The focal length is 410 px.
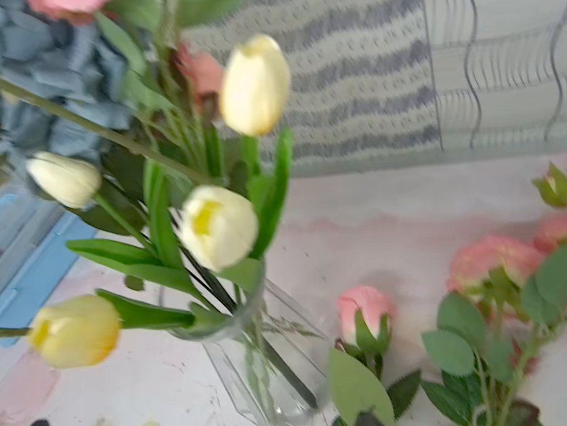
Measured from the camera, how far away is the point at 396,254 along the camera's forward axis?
0.481m

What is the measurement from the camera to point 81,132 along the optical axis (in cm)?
23.9

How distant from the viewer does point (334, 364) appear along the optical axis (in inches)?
14.13

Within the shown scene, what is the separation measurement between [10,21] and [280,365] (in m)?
0.318

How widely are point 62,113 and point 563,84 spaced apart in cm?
47.7

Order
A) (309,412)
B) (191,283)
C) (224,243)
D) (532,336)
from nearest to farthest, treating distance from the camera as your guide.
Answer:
(224,243) < (191,283) < (532,336) < (309,412)

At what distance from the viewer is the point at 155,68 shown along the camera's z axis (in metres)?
0.223

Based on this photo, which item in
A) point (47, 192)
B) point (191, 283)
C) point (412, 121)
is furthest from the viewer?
point (412, 121)

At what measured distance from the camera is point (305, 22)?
0.458 meters

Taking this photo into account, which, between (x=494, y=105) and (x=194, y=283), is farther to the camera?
(x=494, y=105)

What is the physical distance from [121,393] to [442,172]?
45.4 centimetres

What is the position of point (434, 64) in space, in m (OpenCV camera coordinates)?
(0.153, -0.147, 0.477)

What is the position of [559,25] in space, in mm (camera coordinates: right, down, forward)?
(241, -158, 431)

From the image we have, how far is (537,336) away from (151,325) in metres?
0.305

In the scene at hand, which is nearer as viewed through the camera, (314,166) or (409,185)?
(409,185)

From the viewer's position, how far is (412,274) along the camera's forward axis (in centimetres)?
46.3

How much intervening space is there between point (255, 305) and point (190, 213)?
14.1cm

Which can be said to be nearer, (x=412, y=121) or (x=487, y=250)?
(x=487, y=250)

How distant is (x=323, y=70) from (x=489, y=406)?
0.343 metres

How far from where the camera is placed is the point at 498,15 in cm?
42.9

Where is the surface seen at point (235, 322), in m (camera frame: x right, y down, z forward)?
(-0.034, 0.069, 0.279)

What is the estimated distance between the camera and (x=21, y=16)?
21.1 centimetres

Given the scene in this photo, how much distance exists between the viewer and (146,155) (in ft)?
0.803
